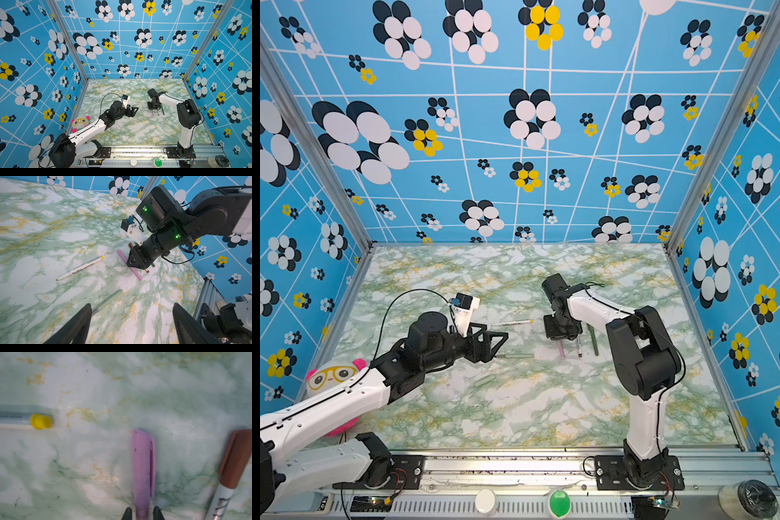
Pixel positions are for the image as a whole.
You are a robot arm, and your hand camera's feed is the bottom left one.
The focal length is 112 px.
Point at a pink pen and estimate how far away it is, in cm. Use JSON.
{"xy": [143, 464], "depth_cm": 8.0}
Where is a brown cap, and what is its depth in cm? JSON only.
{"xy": [238, 459], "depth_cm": 7.8}
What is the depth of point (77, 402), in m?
0.081
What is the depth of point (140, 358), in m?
0.072
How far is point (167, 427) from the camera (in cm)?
8.3
